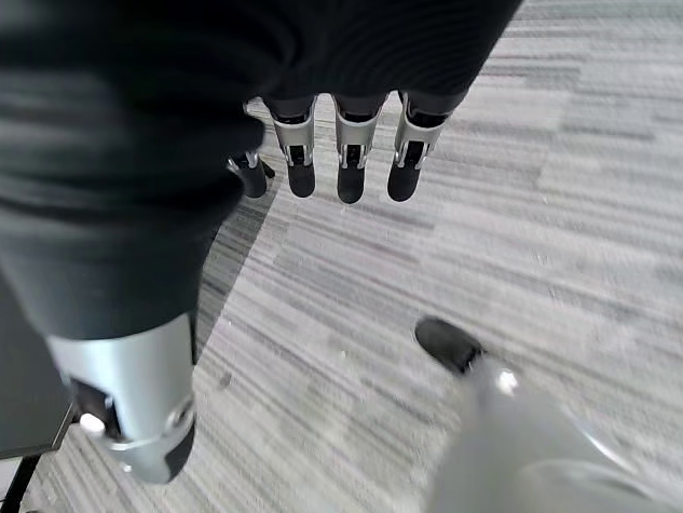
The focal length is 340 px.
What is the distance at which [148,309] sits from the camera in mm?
67

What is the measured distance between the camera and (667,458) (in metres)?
0.436

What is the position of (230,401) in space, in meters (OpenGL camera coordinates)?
(-0.248, -0.322, -0.738)

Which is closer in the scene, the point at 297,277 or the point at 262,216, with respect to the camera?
the point at 297,277

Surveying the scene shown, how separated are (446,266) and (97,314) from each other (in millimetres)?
607

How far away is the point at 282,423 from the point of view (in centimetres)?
67.0

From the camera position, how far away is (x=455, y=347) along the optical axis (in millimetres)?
565

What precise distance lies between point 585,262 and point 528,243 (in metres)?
0.081

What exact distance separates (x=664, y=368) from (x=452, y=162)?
44.5cm

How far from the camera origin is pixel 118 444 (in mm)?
74

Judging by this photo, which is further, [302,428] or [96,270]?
[302,428]

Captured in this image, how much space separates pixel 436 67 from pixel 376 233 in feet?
2.039

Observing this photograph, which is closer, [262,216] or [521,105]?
[521,105]

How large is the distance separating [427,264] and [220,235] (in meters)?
0.560

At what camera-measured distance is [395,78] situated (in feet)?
0.277

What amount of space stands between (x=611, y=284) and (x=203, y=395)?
0.813m

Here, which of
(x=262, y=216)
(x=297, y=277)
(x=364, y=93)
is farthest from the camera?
(x=262, y=216)

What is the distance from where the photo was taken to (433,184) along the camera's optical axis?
0.679 m

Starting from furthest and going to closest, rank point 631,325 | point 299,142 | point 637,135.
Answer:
point 637,135
point 631,325
point 299,142

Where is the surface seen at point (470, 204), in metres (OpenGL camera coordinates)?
(0.232, 0.093, -0.636)

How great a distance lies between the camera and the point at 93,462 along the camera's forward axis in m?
0.870

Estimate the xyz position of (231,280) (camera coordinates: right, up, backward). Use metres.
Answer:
(-0.277, -0.060, -0.843)

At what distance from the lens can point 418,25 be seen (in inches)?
2.78
